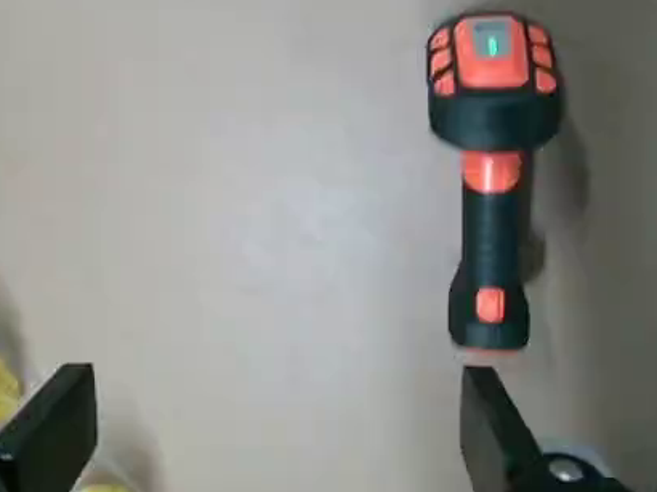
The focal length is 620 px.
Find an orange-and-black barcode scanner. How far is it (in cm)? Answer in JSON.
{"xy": [492, 68], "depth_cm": 32.1}
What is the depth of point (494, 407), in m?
0.117
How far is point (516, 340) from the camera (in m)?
0.358
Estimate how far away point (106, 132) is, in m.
0.459
